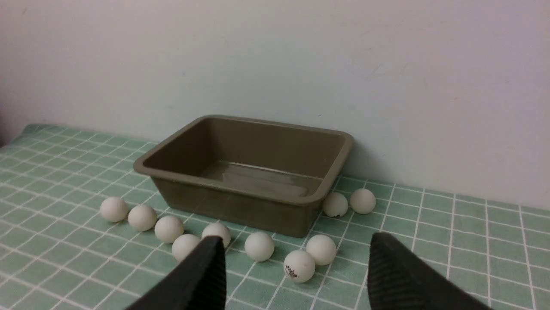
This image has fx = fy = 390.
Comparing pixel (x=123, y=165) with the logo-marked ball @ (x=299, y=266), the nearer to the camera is the logo-marked ball @ (x=299, y=266).
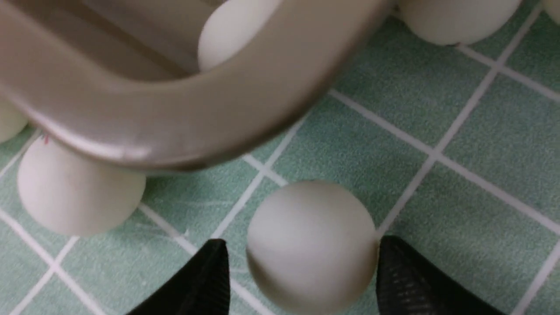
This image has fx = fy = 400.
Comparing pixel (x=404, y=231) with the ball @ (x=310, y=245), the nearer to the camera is the ball @ (x=310, y=245).
